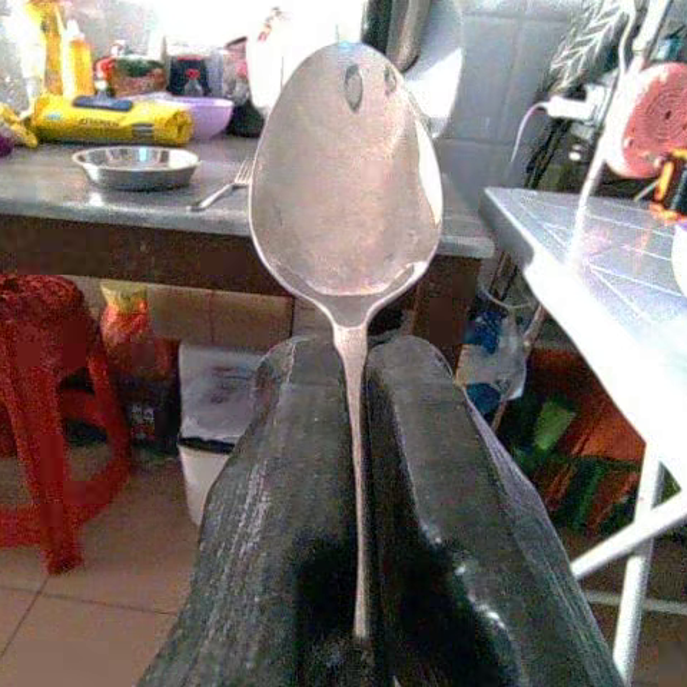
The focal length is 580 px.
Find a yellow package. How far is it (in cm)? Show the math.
Position in the image: (156, 122)
Opposite edges: (32, 116), (192, 125)
Apparent size = sqrt((192 - 32)^2 + (125 - 116)^2) = 160 px
True size: about 25.6 cm
Distance from the camera = focal length * true size / apparent size = 580 * 25.6 / 160 = 92.8 cm
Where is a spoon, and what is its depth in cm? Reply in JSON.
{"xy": [347, 179], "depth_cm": 12.2}
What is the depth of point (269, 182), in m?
0.122
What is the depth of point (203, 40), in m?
1.210
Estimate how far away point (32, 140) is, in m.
0.905
